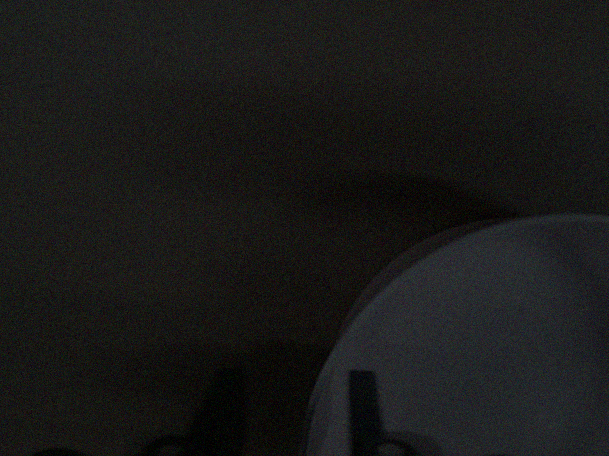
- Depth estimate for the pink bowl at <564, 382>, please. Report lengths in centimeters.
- 18.5 centimeters
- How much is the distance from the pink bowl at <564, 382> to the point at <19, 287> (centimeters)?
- 16.2 centimeters
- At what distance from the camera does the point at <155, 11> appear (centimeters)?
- 15.9 centimeters
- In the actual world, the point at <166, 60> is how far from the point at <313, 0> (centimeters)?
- 4.2 centimeters
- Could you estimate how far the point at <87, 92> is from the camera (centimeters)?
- 16.3 centimeters
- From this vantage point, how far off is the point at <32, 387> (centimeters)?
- 18.1 centimeters
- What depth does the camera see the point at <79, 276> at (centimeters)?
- 17.5 centimeters
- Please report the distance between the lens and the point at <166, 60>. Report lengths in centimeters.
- 16.2 centimeters
